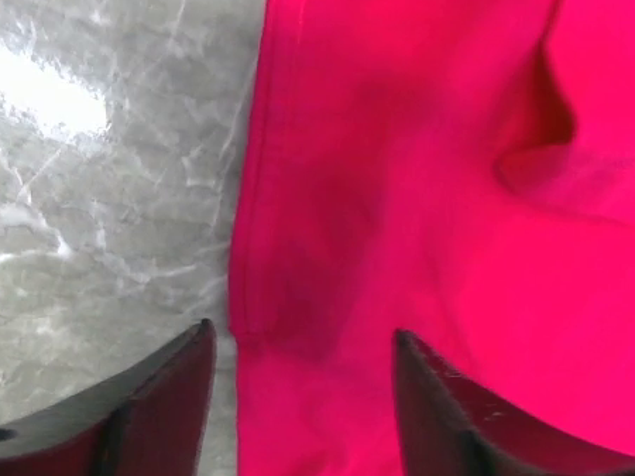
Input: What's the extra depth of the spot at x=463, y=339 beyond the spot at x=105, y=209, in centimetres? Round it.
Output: Around 5 cm, I think.
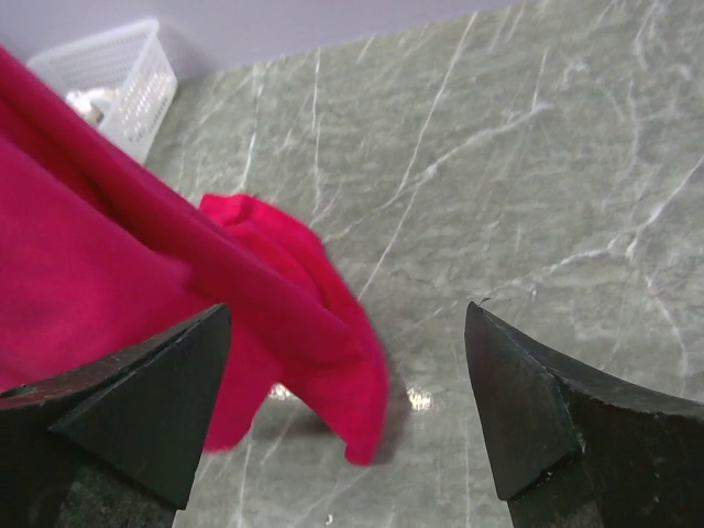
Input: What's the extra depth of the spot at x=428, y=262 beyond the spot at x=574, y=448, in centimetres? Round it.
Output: Around 37 cm, I think.
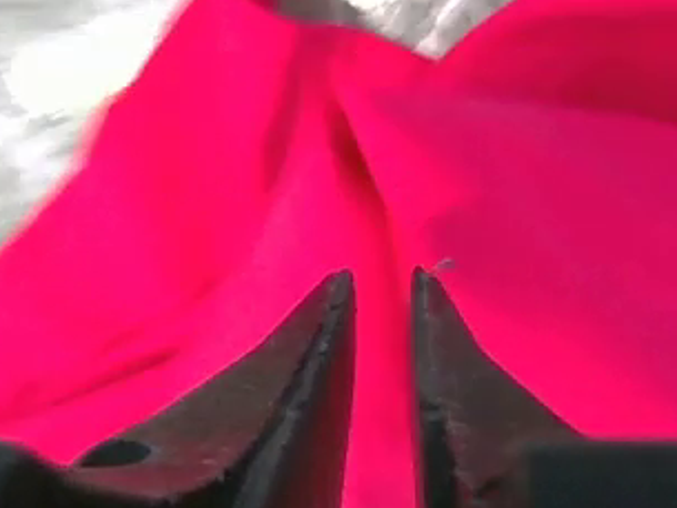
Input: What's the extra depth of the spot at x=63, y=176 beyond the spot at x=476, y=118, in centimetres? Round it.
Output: Around 6 cm, I think.
